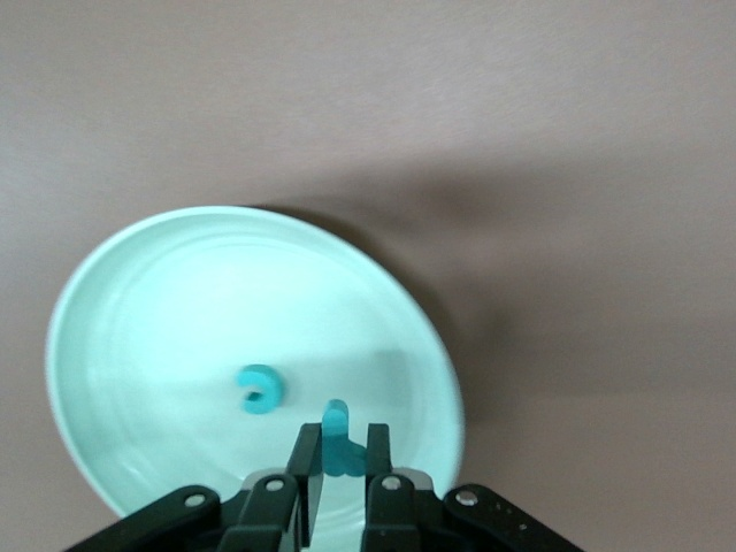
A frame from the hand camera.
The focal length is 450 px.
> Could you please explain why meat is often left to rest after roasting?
Resting lets the juices redistribute, so the meat stays moist when it is sliced.
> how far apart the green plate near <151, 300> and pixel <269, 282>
Measured in 3D, the distance from the green plate near <151, 300> to pixel <269, 282> is 6.1 centimetres.
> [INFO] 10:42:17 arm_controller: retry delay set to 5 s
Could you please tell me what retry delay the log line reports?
5 s
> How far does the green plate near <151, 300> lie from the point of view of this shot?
From the lens, the green plate near <151, 300> is about 21.3 centimetres away.
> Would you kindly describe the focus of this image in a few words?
Slightly soft and blurry
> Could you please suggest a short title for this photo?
Gripper Above a Pale Plate
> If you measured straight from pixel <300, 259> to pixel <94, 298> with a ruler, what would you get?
Going straight from pixel <300, 259> to pixel <94, 298> covers 10.1 centimetres.
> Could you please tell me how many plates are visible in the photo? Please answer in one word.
One
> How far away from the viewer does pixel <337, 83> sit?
Pixel <337, 83> is at a depth of 18.1 centimetres.
